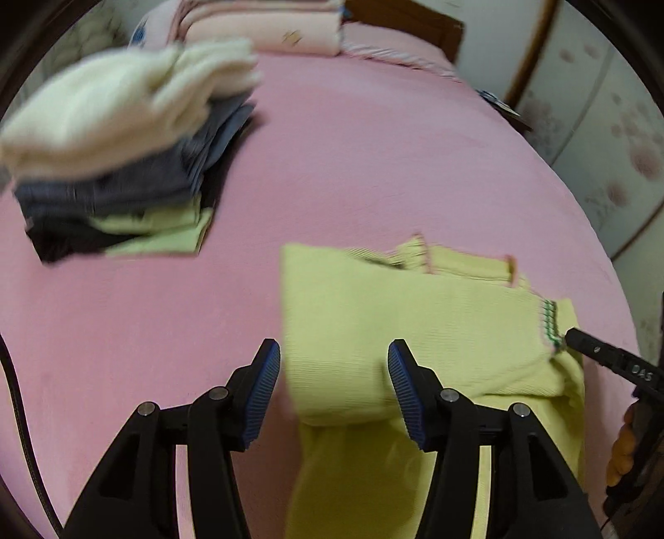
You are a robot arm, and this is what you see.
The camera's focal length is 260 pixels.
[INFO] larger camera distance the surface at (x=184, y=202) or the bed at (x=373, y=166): The bed at (x=373, y=166)
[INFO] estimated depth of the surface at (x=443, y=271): 19.9 centimeters
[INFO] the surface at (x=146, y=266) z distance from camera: 16.6 centimeters
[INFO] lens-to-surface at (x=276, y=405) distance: 13.2 centimeters
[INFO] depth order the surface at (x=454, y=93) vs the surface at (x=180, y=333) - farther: The surface at (x=454, y=93)
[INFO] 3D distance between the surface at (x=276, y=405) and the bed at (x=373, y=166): 25.9 centimeters
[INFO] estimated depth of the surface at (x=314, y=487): 10.4 centimeters
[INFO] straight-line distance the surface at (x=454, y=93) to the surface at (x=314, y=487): 108.4 centimeters
